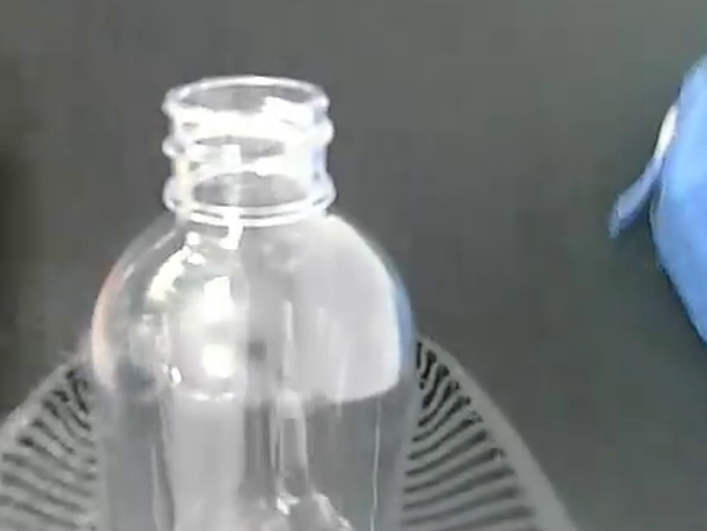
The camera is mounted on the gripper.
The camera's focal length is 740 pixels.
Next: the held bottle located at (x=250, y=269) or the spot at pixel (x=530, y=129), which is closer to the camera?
held bottle located at (x=250, y=269)
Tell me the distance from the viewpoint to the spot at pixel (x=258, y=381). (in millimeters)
95
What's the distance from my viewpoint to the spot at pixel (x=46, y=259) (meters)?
0.264
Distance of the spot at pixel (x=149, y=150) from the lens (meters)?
0.286
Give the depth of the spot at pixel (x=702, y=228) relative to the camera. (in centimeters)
30.6
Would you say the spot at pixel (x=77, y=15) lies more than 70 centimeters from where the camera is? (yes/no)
no
